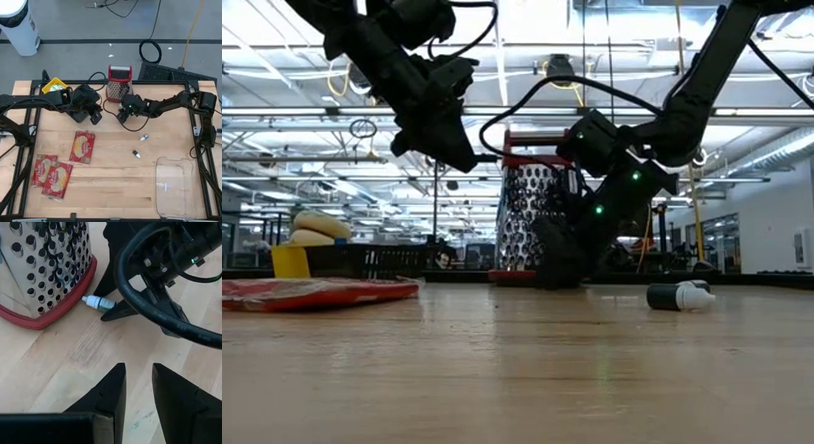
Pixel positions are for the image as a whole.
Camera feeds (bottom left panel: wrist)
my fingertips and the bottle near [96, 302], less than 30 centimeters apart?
Yes.
